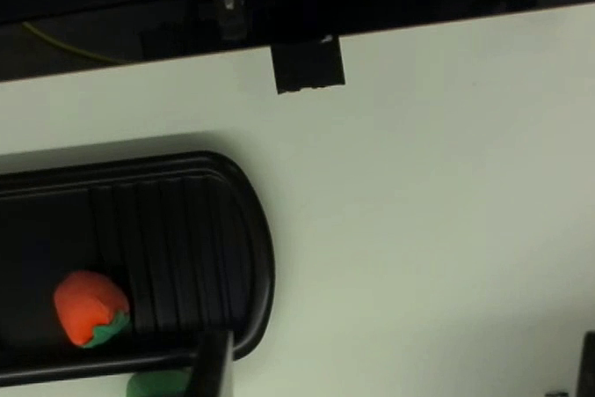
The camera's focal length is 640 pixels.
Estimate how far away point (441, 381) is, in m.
0.498
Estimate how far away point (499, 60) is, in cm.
46.0
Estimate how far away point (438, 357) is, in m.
0.496
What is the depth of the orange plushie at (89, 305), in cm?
46.1
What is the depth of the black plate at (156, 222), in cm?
47.1
